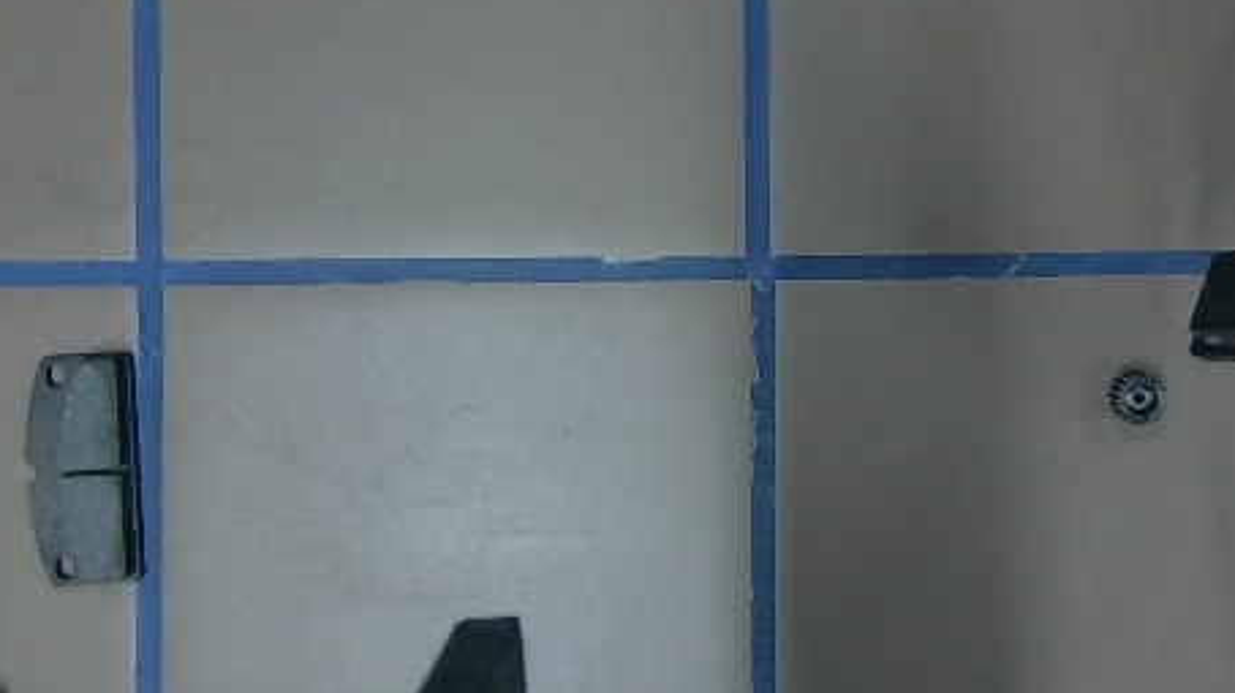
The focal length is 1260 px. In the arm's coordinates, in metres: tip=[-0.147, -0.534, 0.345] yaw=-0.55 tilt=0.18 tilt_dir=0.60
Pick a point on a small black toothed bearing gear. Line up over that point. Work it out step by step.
Small black toothed bearing gear: pixel (1138, 387)
Going straight down, the gripper lands at: (780, 376)
Offset right in the picture ≈ 0.146 m
Offset up in the picture ≈ -0.008 m
Picture right, in the arm's axes = (cos(yaw), sin(yaw)) = (cos(-0.55), sin(-0.55)) = (0.853, -0.523)
Picture up, in the arm's axes = (-sin(yaw), cos(yaw)) = (0.523, 0.853)
Move = offset right × picture right + offset up × picture up = 0.146 × (0.853, -0.523) + (-0.008) × (0.523, 0.853) = (0.120, -0.083) m
New position = tip + move = (-0.147, -0.534) + (0.120, -0.083) = (-0.027, -0.617) m
Distance to move = √(0.120² + (-0.083)²) = 0.146 m
Already lined up (within 0.02 m)? 0.146 ≥ 0.02, so no
